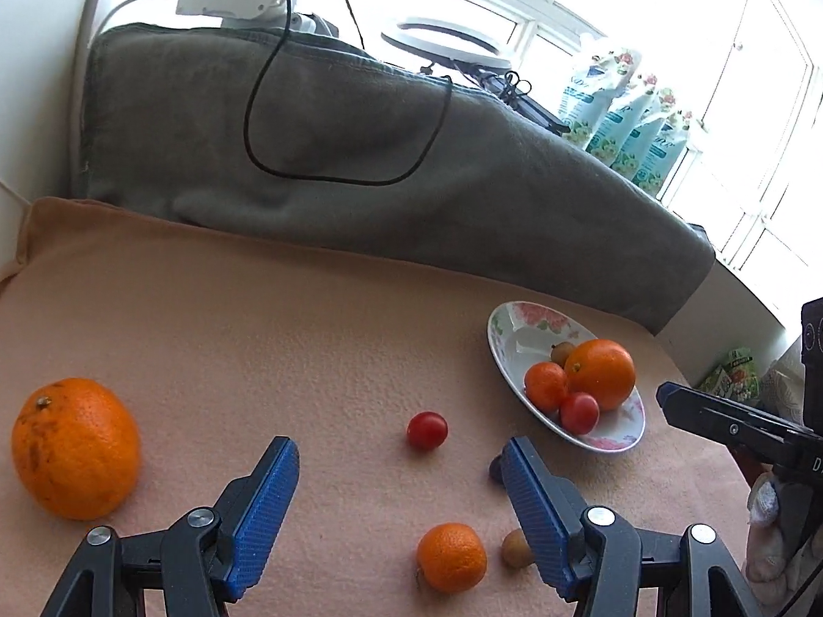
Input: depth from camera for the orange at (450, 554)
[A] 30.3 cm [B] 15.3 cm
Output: B
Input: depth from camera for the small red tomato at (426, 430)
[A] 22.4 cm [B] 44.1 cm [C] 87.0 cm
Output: A
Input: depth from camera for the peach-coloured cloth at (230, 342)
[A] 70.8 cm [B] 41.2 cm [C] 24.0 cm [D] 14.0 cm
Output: C
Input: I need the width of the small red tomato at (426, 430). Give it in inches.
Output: 1.0 in.
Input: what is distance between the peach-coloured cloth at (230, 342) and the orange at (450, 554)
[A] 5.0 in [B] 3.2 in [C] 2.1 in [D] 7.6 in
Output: D
